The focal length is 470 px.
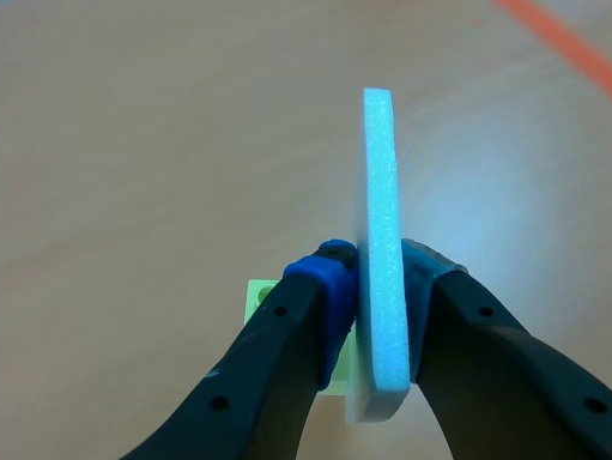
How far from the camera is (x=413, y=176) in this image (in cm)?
23.0

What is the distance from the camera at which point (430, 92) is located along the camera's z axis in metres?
0.26

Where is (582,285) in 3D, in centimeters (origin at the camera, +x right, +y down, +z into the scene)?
(11.6, 2.3, 18.9)

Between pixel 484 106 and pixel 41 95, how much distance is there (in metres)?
0.27

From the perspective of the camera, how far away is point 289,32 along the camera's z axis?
303mm

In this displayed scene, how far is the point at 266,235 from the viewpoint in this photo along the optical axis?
223mm

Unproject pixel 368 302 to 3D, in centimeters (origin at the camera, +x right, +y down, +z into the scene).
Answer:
(1.4, 1.6, 10.5)

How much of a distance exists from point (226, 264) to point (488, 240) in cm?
11.9

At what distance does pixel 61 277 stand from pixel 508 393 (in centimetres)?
20.9

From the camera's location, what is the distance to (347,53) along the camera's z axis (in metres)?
0.28

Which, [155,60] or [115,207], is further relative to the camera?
[155,60]

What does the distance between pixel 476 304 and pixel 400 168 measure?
5.65 inches

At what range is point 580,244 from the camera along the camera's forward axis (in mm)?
199

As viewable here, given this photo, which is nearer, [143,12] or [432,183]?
[432,183]

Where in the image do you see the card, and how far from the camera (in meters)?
[382, 279], 0.103 meters

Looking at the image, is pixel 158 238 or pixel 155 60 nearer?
pixel 158 238

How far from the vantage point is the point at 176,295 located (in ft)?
0.70

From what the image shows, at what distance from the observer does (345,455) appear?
0.17 m
